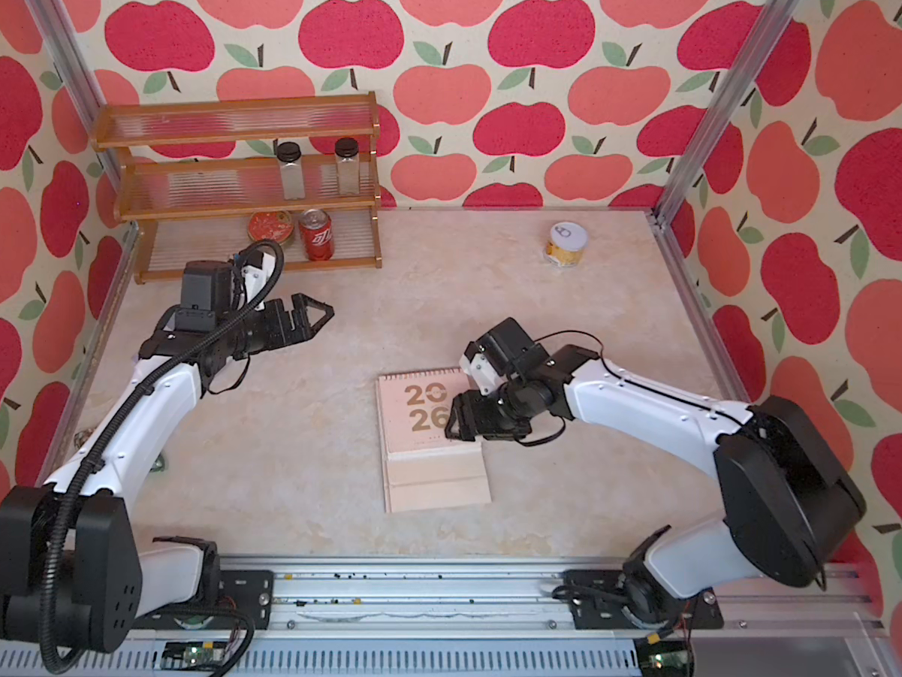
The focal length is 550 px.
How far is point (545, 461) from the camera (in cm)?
87.5
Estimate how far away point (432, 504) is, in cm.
82.7
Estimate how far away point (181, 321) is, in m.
0.659
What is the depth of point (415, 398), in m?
0.900
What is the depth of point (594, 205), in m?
1.269
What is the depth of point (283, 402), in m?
0.946
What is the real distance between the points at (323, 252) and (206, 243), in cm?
26.0
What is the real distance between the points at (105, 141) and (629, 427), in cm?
89.2
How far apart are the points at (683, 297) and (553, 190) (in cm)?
34.4
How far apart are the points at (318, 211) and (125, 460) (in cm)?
66.0
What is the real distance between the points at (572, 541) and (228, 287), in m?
0.615
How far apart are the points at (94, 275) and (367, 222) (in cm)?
55.3
